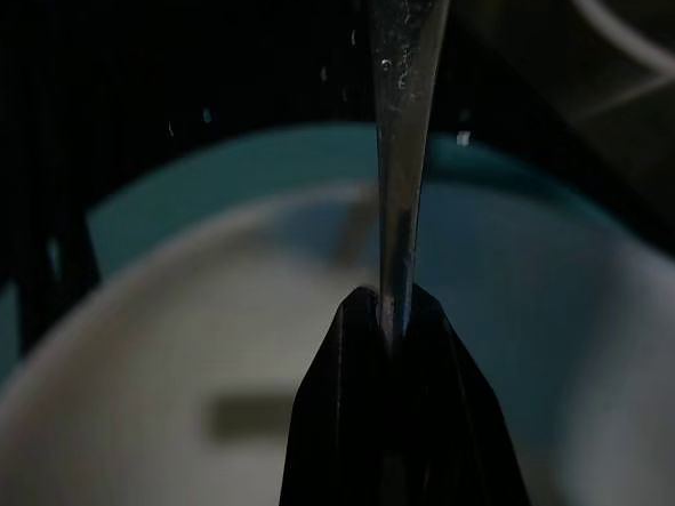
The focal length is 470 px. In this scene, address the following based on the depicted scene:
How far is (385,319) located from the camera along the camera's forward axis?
8.6 cm

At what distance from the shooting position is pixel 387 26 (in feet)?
0.253

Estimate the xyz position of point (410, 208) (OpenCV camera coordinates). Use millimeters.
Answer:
(13, -8, 82)

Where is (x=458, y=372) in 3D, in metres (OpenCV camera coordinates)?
(0.020, 0.019, 0.075)

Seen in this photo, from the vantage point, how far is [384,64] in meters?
0.077

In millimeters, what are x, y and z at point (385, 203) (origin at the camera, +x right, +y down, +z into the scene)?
(8, -9, 83)

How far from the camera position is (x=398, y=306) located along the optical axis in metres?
0.085

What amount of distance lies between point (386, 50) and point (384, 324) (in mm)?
48

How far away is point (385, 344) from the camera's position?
0.086 metres

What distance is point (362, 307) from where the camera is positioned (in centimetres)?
8.9

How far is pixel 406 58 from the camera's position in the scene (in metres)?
0.076

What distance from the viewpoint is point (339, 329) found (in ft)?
0.276

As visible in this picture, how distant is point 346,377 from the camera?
0.075m

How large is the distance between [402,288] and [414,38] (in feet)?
0.141
